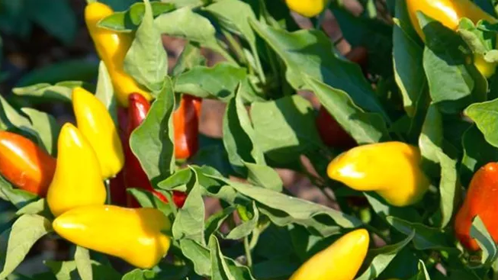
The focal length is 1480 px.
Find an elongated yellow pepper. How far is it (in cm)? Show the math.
Pixel: (117, 233)
Endpoints: (53, 220), (169, 242)
Size in the image = sqrt((169 - 53)**2 + (242 - 220)**2) = 118 px
Physical size ~ 6.3 cm
Distance from the camera = focal length * physical size / size in the image = 1480 * 6.3 / 118 = 79.0 cm
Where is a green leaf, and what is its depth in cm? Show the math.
Pixel: (319, 64)
Endpoints: (252, 23), (387, 116)
Size in the image = sqrt((387 - 252)**2 + (116 - 23)**2) = 164 px
Physical size ~ 9.3 cm
Distance from the camera = focal length * physical size / size in the image = 1480 * 9.3 / 164 = 83.9 cm
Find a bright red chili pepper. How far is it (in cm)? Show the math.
Pixel: (132, 160)
Endpoints: (129, 96), (138, 206)
Size in the image = sqrt((138 - 129)**2 + (206 - 96)**2) = 110 px
Physical size ~ 6.2 cm
Distance from the camera = focal length * physical size / size in the image = 1480 * 6.2 / 110 = 83.4 cm
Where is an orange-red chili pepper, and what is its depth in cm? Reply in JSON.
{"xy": [485, 204], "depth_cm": 75.7}
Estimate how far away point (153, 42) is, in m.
0.813
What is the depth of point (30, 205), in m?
0.806
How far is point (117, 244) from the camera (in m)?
0.786
